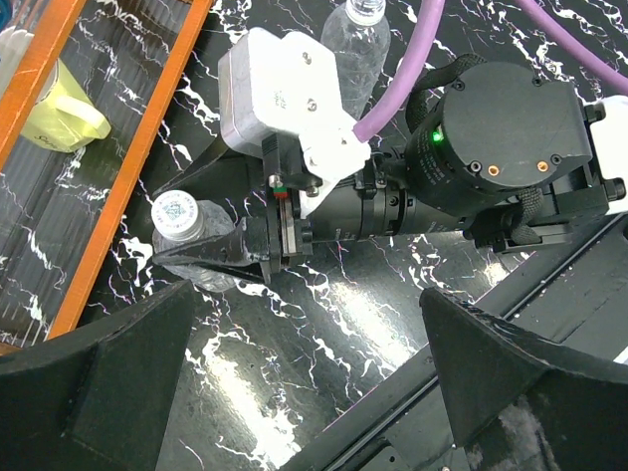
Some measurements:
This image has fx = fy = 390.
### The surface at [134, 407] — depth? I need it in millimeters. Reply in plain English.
The depth is 104 mm.

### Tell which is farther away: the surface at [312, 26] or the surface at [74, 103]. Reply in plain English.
The surface at [312, 26] is farther.

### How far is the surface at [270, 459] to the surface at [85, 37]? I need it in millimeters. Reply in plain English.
Estimated: 557 mm.

